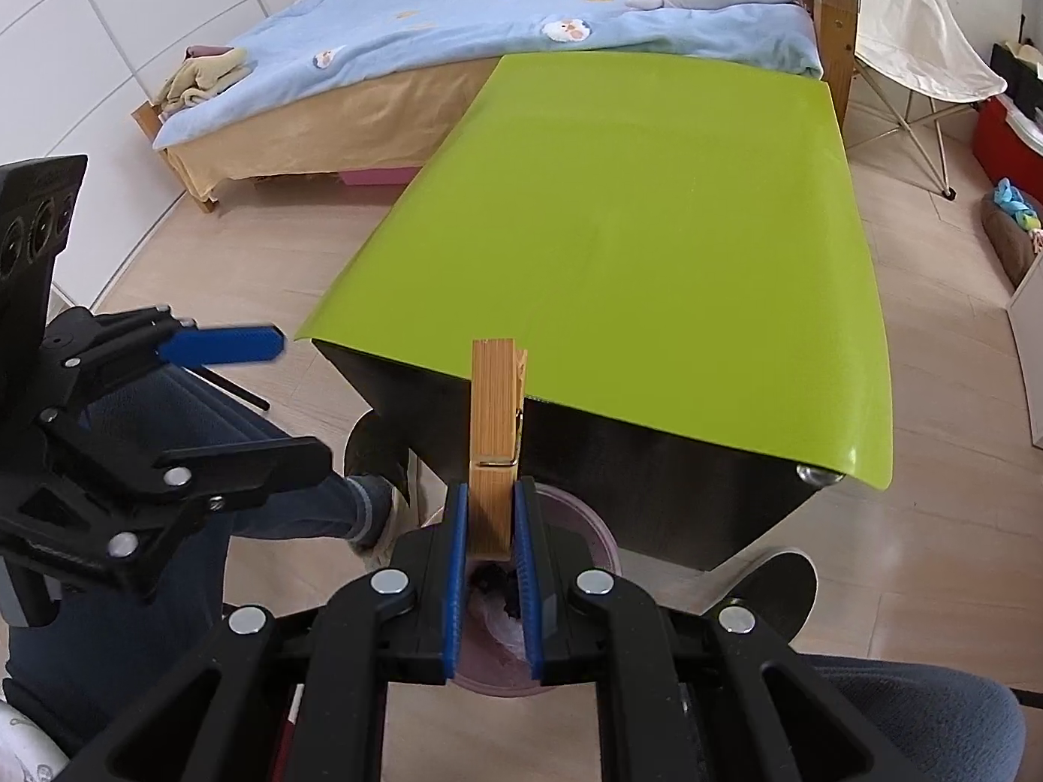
how wide the wooden clothespin is in inches? Answer: 0.5 in
Between the wooden clothespin and the shoe at (x=779, y=587), which is at greater depth? Answer: The shoe
The wooden clothespin — real length in inches? Answer: 2.3 in
